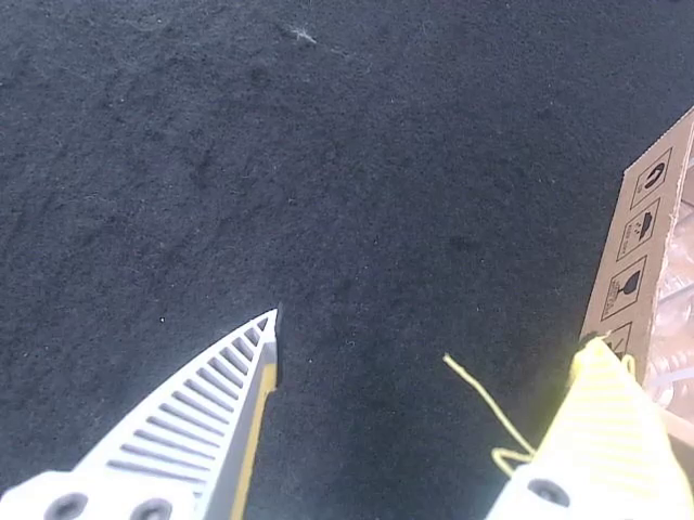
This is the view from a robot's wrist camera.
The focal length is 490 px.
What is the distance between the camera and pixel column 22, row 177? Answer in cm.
Roughly 21.0 centimeters.
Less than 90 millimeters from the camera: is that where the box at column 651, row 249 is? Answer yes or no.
no
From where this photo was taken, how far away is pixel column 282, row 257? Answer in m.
It's about 0.211 meters away.
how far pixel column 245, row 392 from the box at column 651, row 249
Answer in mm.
Roughly 176 millimeters in a straight line.
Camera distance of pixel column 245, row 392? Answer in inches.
I'd estimate 4.2 inches.
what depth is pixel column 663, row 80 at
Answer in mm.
About 305 millimeters.
